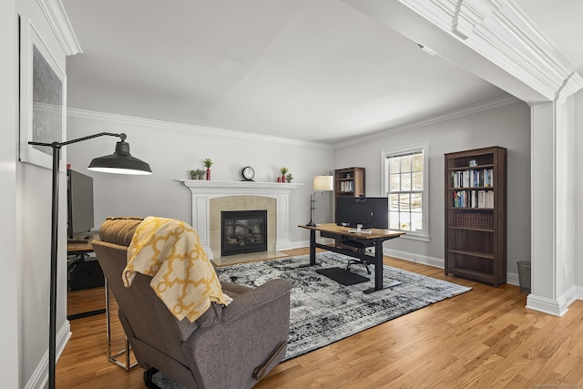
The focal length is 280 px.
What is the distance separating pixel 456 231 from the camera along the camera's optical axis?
169 inches

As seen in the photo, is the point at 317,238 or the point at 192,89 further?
the point at 317,238

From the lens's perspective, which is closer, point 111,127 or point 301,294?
point 301,294

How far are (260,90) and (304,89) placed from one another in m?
0.56

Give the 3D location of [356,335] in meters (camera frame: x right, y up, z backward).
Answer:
(0.57, -1.23, -2.42)

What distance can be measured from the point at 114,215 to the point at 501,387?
5131 mm

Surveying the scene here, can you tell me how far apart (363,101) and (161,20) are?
2.65 metres

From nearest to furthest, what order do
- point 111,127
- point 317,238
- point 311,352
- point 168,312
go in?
point 168,312
point 311,352
point 111,127
point 317,238

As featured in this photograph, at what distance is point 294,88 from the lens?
3434 millimetres

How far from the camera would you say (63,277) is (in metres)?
2.22

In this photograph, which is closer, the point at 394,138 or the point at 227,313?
the point at 227,313

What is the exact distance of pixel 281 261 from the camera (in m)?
5.05

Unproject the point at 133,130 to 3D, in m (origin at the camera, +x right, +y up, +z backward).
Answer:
(-2.68, 1.08, -4.71)

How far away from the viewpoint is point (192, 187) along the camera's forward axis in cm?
517

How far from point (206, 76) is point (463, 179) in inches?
147

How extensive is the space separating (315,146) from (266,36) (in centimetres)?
453

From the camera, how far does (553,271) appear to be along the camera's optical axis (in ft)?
9.36

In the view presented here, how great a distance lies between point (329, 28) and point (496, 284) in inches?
148

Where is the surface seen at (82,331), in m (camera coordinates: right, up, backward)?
(-1.90, -1.24, -2.53)

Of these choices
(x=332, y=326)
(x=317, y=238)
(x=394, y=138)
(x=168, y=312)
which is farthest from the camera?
(x=317, y=238)

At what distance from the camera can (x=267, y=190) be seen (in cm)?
603

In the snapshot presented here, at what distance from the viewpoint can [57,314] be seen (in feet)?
6.98

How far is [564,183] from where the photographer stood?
3014 millimetres
